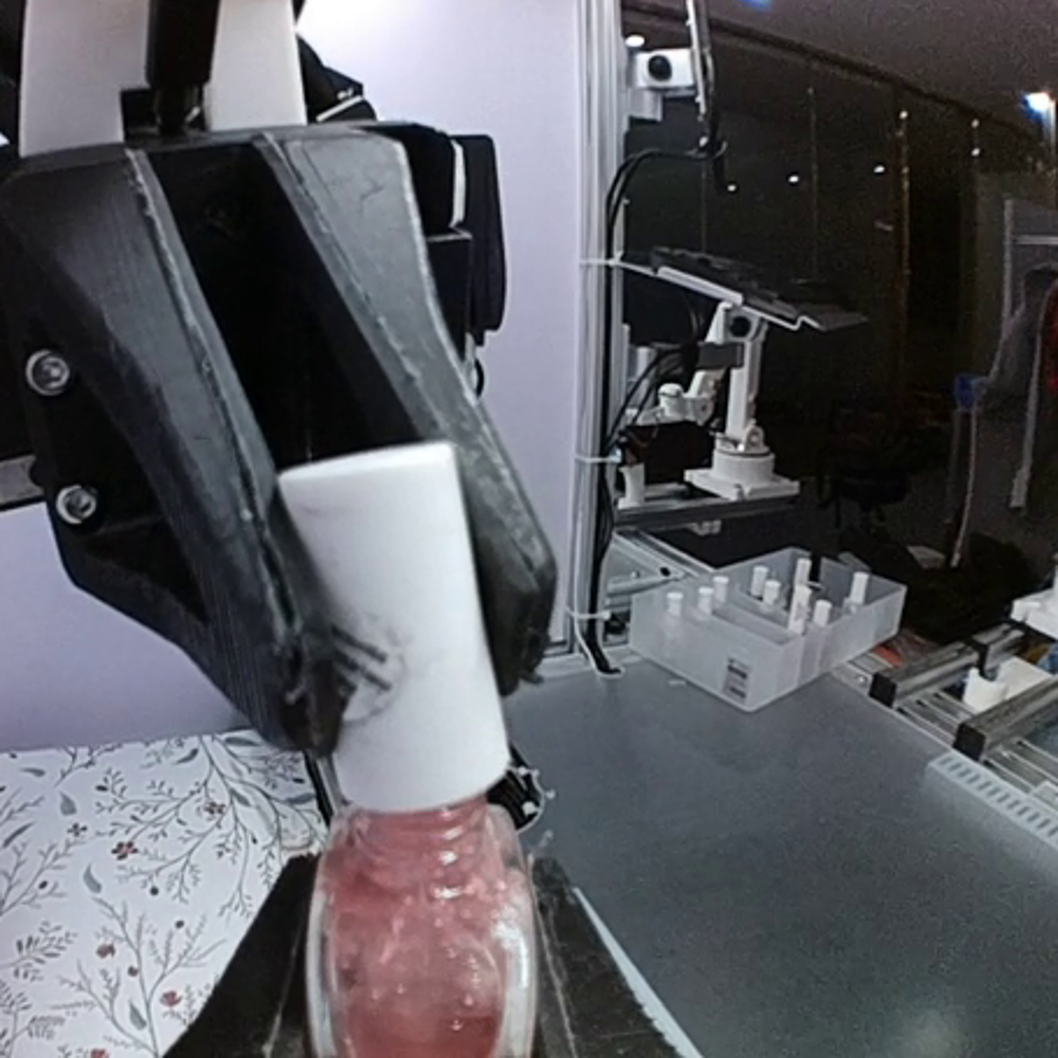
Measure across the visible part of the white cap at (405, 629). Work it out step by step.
Physical size ≈ 1.3 cm
Edge pixels: (338, 643), (480, 615)
Apparent size = √((480 − 338)² + (643 − 615)²) = 145 px
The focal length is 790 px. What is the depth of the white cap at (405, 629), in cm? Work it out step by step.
Distance from the camera = focal length × physical size ÷ apparent size = 790 × 1.3 ÷ 145 = 7.1 cm
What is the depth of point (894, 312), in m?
3.345
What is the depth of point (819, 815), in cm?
49.7
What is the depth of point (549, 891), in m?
0.074
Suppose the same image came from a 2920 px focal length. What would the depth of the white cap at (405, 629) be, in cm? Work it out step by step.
Distance from the camera = focal length × physical size ÷ apparent size = 2920 × 1.3 ÷ 145 = 26.2 cm
